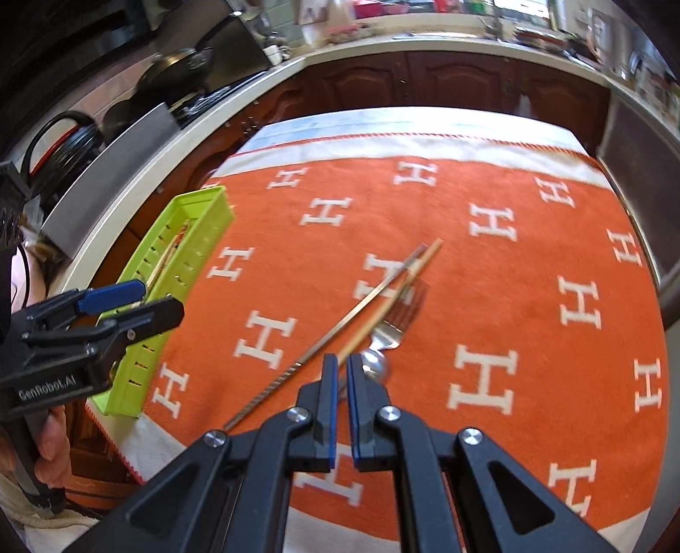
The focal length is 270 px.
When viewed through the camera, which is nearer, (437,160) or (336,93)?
(437,160)

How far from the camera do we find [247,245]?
0.945 ft

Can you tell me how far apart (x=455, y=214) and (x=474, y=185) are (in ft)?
0.185

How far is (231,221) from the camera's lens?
1.072 ft

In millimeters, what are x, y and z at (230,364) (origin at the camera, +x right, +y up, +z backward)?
(-94, -74, -206)

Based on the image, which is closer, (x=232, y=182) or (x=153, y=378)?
(x=153, y=378)

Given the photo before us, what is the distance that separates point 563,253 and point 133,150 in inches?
25.88

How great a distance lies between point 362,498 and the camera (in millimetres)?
124

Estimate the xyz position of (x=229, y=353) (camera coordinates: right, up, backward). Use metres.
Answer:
(-0.097, -0.066, -0.213)

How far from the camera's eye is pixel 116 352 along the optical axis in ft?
0.282

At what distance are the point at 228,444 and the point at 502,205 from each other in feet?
0.948

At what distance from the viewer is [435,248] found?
221 millimetres

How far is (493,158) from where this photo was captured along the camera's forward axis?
27.8 centimetres

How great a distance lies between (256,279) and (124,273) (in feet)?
0.670

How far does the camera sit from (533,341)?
15.3 centimetres

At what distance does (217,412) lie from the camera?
182 millimetres

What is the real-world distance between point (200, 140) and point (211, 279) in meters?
0.360

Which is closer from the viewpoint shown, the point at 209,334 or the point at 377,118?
the point at 209,334

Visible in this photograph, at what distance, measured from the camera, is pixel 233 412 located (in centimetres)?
18.0

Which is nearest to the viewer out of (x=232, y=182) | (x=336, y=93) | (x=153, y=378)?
(x=153, y=378)

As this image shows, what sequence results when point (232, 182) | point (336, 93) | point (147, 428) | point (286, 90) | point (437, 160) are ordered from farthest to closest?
point (336, 93) → point (286, 90) → point (232, 182) → point (437, 160) → point (147, 428)

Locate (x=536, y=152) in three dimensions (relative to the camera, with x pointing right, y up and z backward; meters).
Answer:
(0.275, 0.180, -0.271)

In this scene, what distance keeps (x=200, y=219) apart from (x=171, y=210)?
0.386 ft
